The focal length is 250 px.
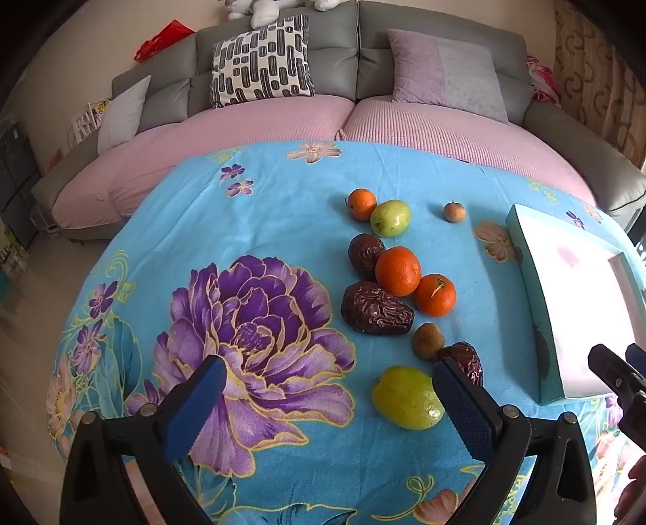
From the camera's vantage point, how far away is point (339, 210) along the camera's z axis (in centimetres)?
27.1

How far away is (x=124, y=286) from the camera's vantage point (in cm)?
21.2

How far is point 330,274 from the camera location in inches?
8.55

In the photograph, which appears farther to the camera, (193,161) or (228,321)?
(193,161)

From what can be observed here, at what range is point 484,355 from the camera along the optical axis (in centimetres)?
16.4

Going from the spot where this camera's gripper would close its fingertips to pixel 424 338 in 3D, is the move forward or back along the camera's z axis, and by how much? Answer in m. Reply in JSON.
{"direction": "forward", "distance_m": 0.034}

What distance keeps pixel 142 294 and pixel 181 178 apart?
0.243 metres

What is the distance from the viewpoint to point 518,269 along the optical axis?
21.1cm

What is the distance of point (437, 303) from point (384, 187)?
185mm

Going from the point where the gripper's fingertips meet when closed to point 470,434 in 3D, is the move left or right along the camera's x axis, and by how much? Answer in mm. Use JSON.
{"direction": "right", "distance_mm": 53}

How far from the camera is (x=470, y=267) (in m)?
0.216

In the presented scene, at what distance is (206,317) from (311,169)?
9.77 inches

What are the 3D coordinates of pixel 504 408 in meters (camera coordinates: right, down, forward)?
(0.061, 0.043, 0.062)

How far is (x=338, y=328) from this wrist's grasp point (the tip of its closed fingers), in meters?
0.058

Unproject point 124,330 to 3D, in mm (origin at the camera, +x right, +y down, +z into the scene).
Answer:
(-203, 46, 183)

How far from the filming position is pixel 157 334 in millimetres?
186

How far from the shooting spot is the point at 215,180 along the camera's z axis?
32.8cm

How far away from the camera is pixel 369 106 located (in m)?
0.590

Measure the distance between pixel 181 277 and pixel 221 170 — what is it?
0.220 meters

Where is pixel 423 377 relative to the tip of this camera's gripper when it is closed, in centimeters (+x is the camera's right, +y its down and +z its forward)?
(5.8, 2.1, 0.4)

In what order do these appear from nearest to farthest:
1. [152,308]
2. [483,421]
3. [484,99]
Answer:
[483,421]
[152,308]
[484,99]

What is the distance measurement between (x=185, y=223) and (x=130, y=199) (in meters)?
0.549

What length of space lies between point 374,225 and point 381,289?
87 mm

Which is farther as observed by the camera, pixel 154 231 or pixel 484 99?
pixel 484 99

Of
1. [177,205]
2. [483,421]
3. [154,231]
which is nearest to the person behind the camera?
[483,421]

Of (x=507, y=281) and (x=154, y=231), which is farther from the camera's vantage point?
(x=154, y=231)

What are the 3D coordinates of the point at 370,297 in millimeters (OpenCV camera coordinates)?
(30, 9, 171)
